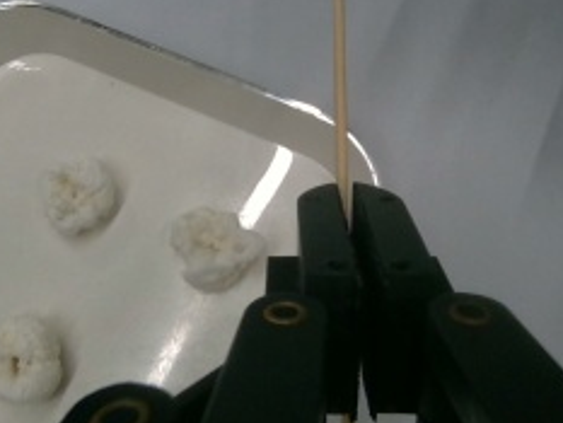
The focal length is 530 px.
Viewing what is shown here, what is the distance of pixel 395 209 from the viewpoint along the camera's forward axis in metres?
0.093

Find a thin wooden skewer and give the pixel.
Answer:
(339,44)

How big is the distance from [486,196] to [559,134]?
1.32 inches

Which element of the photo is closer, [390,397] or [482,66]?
[390,397]

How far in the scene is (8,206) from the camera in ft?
0.542

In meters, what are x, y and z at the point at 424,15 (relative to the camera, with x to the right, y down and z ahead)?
(0.051, -0.069, 0.183)

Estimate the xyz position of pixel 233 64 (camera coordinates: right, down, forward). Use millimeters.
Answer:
(-17, -51, 180)

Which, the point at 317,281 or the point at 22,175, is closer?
the point at 317,281

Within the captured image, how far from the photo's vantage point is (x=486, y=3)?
183mm

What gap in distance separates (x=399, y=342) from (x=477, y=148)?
0.110 m

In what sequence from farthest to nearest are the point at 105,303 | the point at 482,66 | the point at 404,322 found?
the point at 482,66
the point at 105,303
the point at 404,322

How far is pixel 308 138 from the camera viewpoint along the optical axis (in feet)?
0.524

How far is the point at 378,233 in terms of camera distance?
0.086 meters

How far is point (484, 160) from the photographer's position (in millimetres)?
166

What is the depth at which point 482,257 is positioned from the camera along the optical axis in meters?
0.158

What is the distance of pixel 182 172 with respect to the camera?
0.166 metres

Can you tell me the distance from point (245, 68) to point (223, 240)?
0.213 feet

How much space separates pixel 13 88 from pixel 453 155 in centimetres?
14.8
